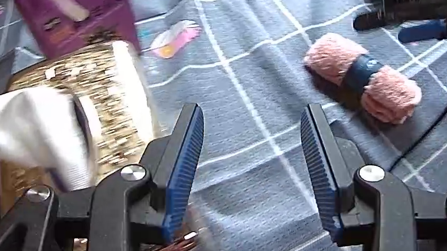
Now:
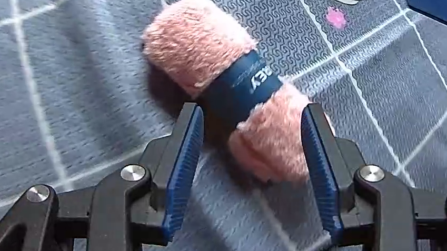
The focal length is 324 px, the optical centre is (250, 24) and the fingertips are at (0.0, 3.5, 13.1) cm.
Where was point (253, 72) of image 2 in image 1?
[367, 61]
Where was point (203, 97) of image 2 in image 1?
[344, 79]
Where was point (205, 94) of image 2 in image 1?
[345, 77]
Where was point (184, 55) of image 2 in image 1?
[331, 59]
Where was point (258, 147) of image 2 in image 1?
[377, 97]
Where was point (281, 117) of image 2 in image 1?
[387, 78]
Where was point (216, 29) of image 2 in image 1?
[344, 45]
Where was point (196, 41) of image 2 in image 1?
[336, 51]
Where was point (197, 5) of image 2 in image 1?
[331, 36]
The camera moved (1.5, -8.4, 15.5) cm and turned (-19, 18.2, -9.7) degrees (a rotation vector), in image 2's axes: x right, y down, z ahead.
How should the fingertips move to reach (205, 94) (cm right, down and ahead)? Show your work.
Same point in image 1: (345, 77)
Lens distortion: small
Corrected for the turn = (345, 77) rotated by (19, -18.2, 9.7) degrees = (238, -26)
Parallax in y = -26 - 94 = -120 px
Pixels from centre = -26 - 24 = -50 px
Depth = (focal length * move down - pixels from centre * move ahead) / parallax = (324 * (-8.4) - (-50) * 15.5) / (-120) = (-2721.6 - (-775)) / (-120) = -1946.6 / (-120) = 16.2 cm
Right of the camera = (x - centre x) * depth / focal length = (205 - 250) * 16.2 / 324 = -2.2 cm
Down from the camera = (y - centre y) * depth / focal length = (94 - 24) * 16.2 / 324 = 3.5 cm
From the fingertips = (right, down, depth) - fingertips = (-2.2, 3.5, 16.2) - (0.0, 3.5, 13.1) = (-2.2, 0.0, 3.1) cm
Is that point where the fingertips would close? no
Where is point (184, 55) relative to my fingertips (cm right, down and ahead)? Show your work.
Same point in image 1: (331, 59)
Lens distortion: small
Corrected for the turn = (331, 59) rotated by (19, -18.2, 9.7) degrees = (229, -45)
Parallax in y = -45 - 55 = -100 px
Pixels from centre = -45 - 24 = -69 px
Depth = (focal length * move down - pixels from centre * move ahead) / parallax = (324 * (-8.4) - (-69) * 15.5) / (-100) = (-2721.6 - (-1069.5)) / (-100) = -1652.1 / (-100) = 16.5 cm
Right of the camera = (x - centre x) * depth / focal length = (184 - 250) * 16.5 / 324 = -3.4 cm
Down from the camera = (y - centre y) * depth / focal length = (55 - 24) * 16.5 / 324 = 1.6 cm
From the fingertips = (right, down, depth) - fingertips = (-3.4, 1.6, 16.5) - (0.0, 3.5, 13.1) = (-3.4, -1.9, 3.4) cm
Is that point where the fingertips would close? no
